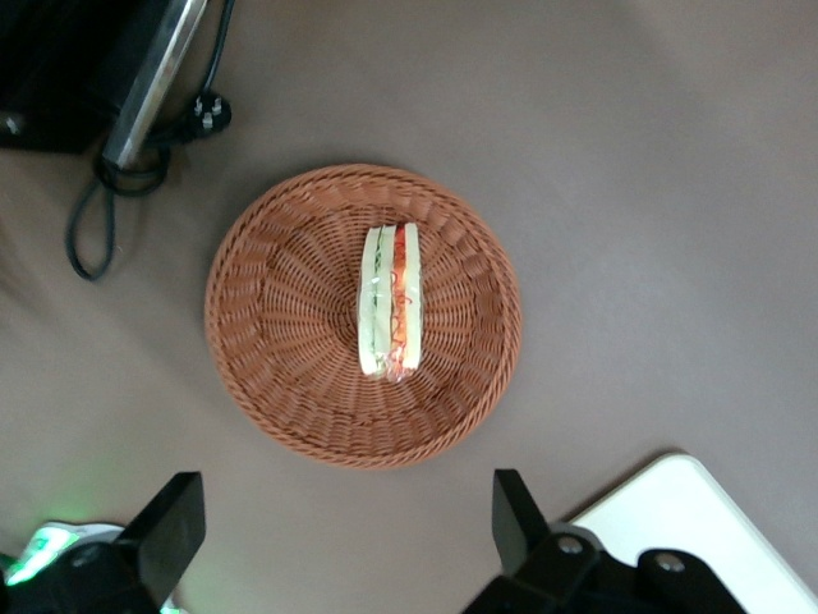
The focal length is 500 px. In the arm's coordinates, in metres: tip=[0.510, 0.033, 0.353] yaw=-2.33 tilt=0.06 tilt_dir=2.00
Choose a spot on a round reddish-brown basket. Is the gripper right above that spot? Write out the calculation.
Round reddish-brown basket: at (283, 287)
Spot straight below the gripper: (403, 309)
Error right in the picture ~ -0.122 m
Error up in the picture ~ 0.004 m
Picture right, in the arm's axes = (cos(yaw), sin(yaw)) = (cos(-2.33), sin(-2.33)) = (-0.688, -0.725)
Picture up, in the arm's axes = (-sin(yaw), cos(yaw)) = (0.725, -0.688)
Move = error right * picture right + error up * picture up = -0.122 * (-0.688, -0.725) + 0.004 * (0.725, -0.688) = (0.087, 0.086) m
New position = tip + move = (0.510, 0.033) + (0.087, 0.086) = (0.597, 0.119) m
Length of the move = sqrt(0.087**2 + 0.086**2) = 0.122 m
Lined up (within 0.02 m)? 0.122 >= 0.02, so no
